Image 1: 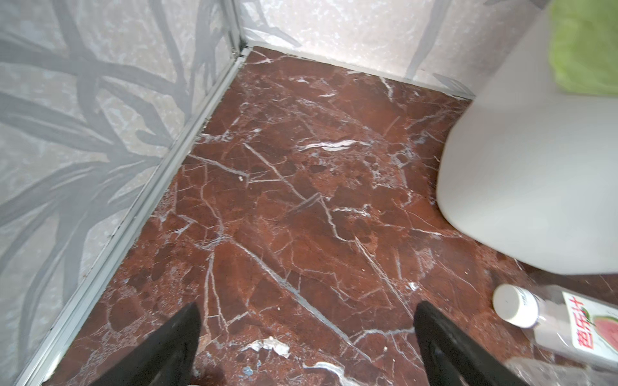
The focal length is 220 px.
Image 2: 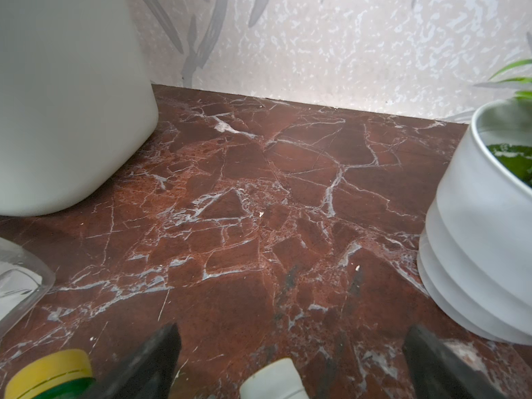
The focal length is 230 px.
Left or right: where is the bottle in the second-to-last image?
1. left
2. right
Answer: 2
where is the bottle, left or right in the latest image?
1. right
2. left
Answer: 2
